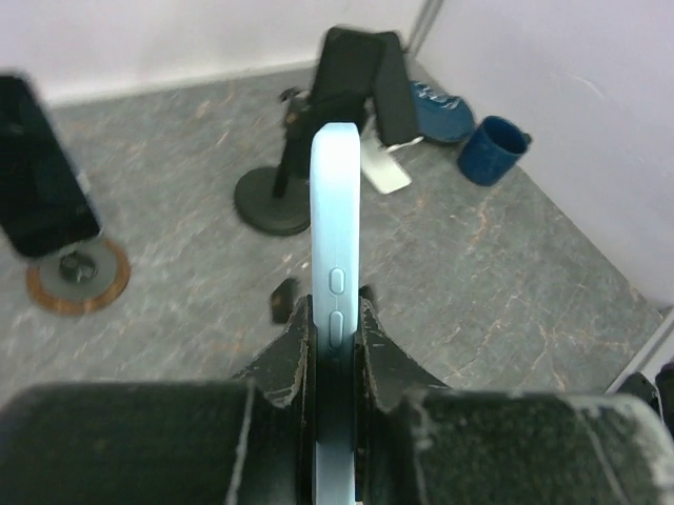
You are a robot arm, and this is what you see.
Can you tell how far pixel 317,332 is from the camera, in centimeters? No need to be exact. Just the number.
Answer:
11
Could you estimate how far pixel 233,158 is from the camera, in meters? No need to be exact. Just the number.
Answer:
0.58
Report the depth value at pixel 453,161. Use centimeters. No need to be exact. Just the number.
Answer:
73
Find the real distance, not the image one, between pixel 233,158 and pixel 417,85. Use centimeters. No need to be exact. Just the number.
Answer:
39
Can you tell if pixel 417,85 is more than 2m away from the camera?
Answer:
nope
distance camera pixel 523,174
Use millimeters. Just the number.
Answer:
776
